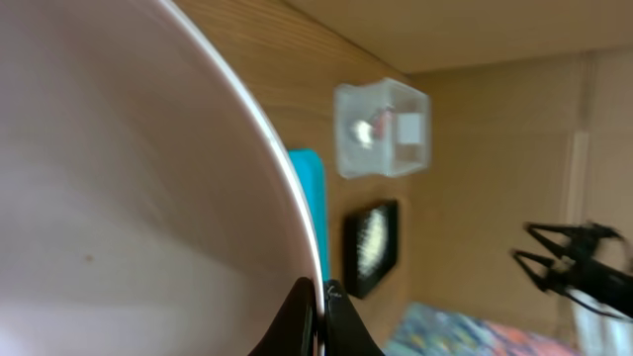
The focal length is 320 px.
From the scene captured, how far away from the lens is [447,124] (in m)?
1.02

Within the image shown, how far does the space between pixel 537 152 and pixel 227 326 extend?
39.97 inches

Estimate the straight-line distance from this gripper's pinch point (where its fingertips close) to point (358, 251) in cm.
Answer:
61.1

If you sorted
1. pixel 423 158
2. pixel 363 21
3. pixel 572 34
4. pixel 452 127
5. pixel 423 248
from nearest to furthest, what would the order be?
pixel 363 21
pixel 572 34
pixel 423 158
pixel 452 127
pixel 423 248

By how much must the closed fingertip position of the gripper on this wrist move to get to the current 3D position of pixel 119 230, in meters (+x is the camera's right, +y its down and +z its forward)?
(-0.082, -0.012, 0.038)

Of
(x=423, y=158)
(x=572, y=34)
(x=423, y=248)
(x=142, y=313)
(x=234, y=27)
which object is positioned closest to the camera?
(x=142, y=313)

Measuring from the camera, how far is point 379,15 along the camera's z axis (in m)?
0.53

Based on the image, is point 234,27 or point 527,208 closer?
point 234,27

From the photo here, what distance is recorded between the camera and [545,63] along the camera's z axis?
2.830ft

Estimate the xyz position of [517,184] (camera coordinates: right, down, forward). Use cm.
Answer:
(58.3, 1.5, 93.1)

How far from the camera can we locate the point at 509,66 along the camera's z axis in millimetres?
907

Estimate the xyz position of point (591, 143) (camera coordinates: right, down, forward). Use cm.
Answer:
(71.7, -9.3, 83.1)

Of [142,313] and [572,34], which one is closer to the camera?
[142,313]

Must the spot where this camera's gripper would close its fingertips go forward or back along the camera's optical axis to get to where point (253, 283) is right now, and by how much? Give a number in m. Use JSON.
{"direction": "forward", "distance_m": 0.031}

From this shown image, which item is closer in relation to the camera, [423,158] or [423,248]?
[423,158]

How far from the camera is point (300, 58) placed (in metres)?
0.53

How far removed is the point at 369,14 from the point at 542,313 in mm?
971

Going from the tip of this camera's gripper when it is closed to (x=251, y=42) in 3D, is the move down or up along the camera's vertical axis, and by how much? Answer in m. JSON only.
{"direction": "up", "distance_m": 0.220}

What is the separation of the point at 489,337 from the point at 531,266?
0.56 meters

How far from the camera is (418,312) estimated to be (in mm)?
1143

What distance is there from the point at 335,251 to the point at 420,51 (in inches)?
19.60

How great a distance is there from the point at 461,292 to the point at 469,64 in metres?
0.71

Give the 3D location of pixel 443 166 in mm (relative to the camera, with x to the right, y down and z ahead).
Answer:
(407, -41, 1038)

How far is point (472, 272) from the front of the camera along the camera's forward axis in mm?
1028

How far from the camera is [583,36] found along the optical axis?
2.075ft

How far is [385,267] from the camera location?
0.86 metres

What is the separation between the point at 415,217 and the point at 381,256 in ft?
1.00
